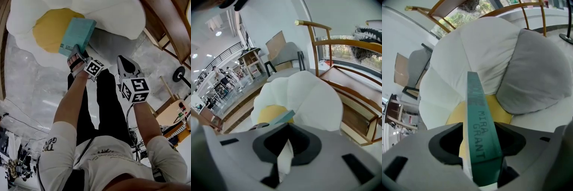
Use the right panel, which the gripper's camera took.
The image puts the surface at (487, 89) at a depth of 290 millimetres.
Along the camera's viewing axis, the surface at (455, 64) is 254 millimetres out.
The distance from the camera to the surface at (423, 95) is 314 millimetres.
